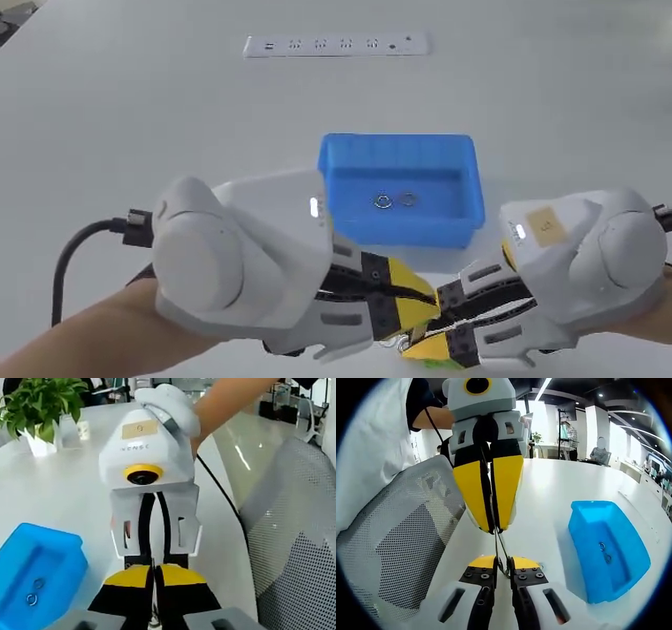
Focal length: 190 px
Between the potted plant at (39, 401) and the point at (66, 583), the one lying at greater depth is the potted plant at (39, 401).
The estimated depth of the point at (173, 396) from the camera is 119 mm.
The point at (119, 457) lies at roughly 116 mm from the camera.
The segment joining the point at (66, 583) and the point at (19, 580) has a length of 99 mm.
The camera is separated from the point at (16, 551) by 204 mm.
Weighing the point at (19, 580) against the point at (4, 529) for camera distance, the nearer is the point at (19, 580).
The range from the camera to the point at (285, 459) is 247 mm.
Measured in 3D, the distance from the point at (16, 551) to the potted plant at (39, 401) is 416 mm.
